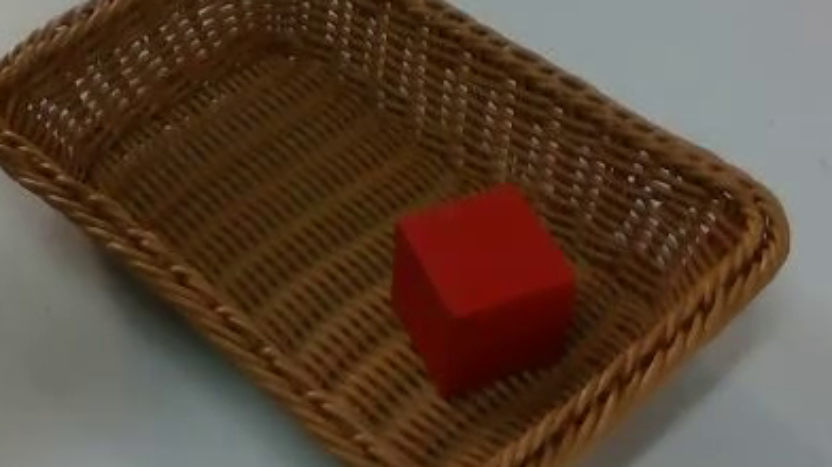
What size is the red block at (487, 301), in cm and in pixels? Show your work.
True size ≈ 6.7 cm
Opposite edges: (454, 202), (512, 372)
Size in the image = √((512 − 454)² + (372 − 202)²) = 180 px
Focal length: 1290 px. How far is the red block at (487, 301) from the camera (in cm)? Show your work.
Depth = focal length × true size / size in the image = 1290 × 6.7 / 180 = 48.0 cm
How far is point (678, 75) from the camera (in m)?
0.619
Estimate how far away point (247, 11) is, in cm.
60.4
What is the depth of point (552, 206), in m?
0.532
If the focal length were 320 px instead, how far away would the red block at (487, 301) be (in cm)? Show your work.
Depth = focal length × true size / size in the image = 320 × 6.7 / 180 = 11.9 cm
